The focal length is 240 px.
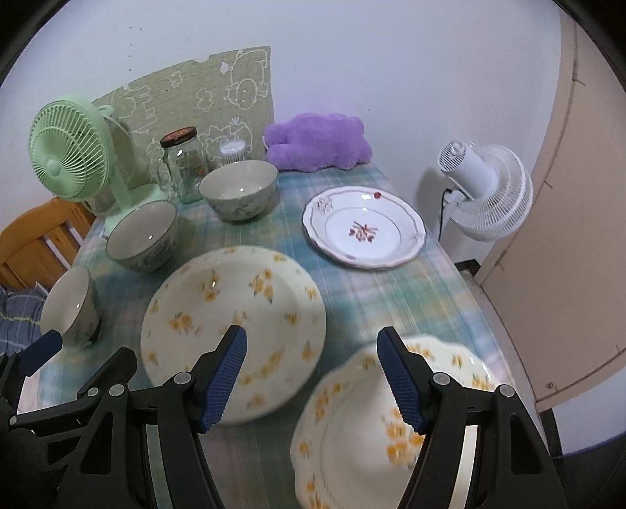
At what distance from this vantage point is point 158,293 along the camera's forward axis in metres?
0.249

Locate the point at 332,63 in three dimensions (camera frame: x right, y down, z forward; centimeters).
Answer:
(4.6, -43.6, 37.5)

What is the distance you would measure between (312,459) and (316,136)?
0.502 metres

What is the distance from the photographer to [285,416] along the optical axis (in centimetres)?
19.7

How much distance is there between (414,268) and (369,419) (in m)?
0.206

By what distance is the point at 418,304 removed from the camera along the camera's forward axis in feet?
0.895

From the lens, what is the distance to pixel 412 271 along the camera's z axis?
306mm

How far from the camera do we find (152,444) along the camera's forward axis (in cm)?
16.1

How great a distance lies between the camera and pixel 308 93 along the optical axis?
1.397 feet

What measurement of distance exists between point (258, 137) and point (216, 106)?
0.410 ft

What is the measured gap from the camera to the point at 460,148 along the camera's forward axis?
430mm

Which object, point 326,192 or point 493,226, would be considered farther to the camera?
point 493,226

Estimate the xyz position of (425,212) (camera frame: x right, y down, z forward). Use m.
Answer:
(0.408, -0.201, 0.775)

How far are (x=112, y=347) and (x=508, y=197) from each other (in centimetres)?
81.3

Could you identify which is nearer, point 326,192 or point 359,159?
point 326,192

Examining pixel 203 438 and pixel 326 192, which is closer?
pixel 203 438

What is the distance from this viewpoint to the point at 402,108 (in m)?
0.477

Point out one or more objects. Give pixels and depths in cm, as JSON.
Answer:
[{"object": "scalloped yellow-flower plate", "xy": [372, 431], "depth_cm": 18.1}, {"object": "small red-motif plate", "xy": [364, 231], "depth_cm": 34.9}]
